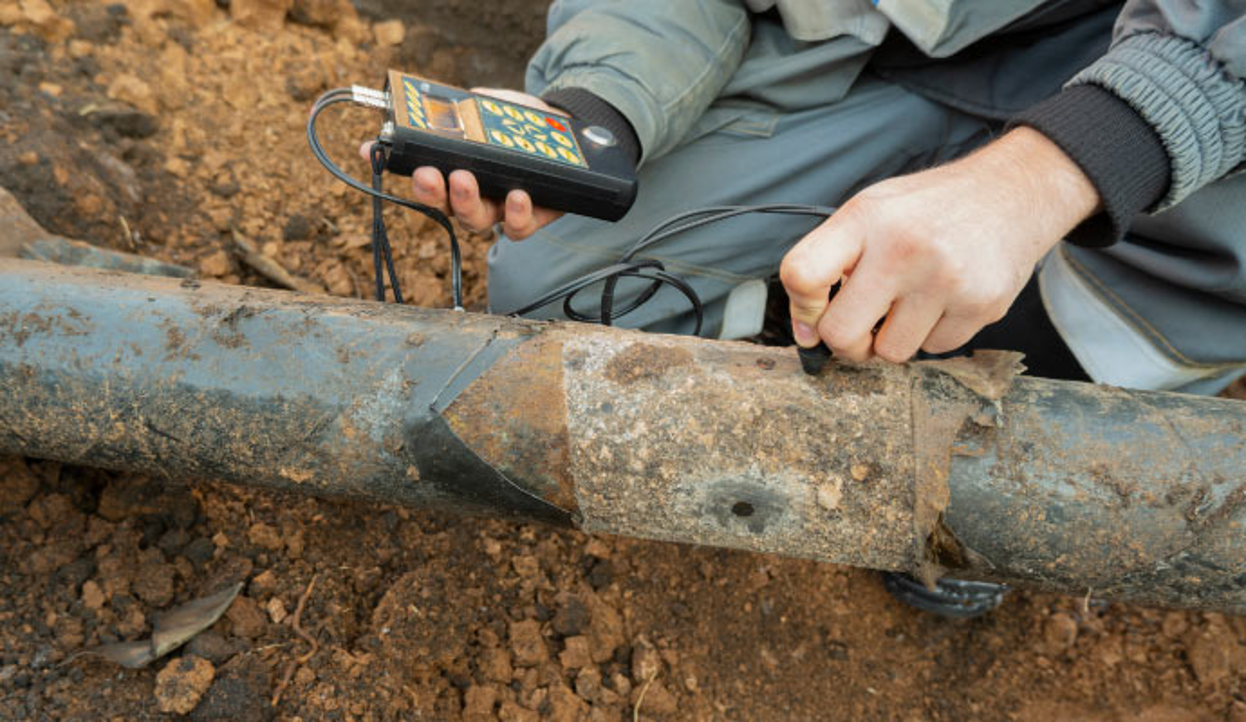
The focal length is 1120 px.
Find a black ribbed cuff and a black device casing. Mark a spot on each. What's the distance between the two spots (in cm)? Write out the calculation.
Black ribbed cuff: at (1104, 156), depth ≈ 61.0 cm
Black device casing: at (511, 165), depth ≈ 68.1 cm
Offset across the image ≈ 32.8 cm
Depth offset = 68.1 - 61.0 = 7.1 cm
Total distance = √(offset across the image² + depth offset²) = √(32.8² + 7.1²) = 33.6 cm
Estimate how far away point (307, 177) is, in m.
1.017
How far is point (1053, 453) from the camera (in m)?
0.587
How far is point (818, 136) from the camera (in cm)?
89.1
